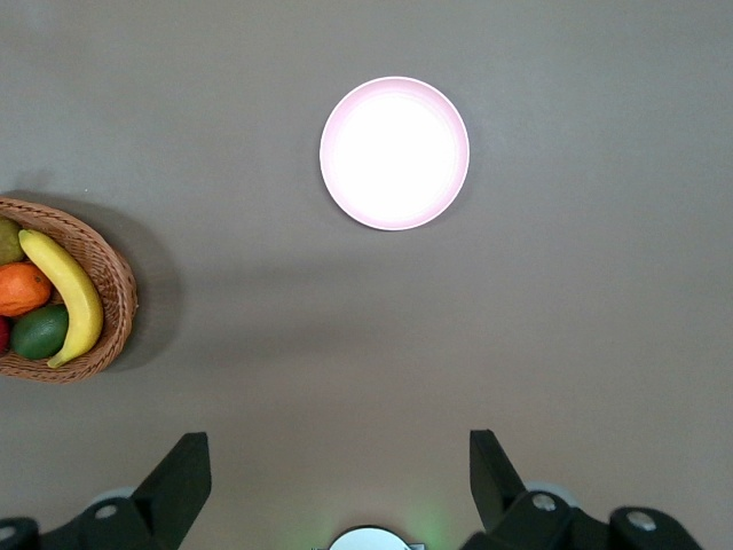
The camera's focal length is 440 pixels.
- Depth of the green fruit at [39, 332] from the viewer in centimeters?
- ~59.5 centimetres.
- Check whether the pink plate measures more than 8.2 centimetres from side to side. Write 1 for yes and 0 for no.
- 1
- Where along the depth axis is the wicker basket, counting from the camera in centimeters?
- ~57.6 centimetres.
- Judging from the image, how far is the green fruit at [39, 332] from the pink plate at [395, 136] in centimeters?
- ~54.9 centimetres.
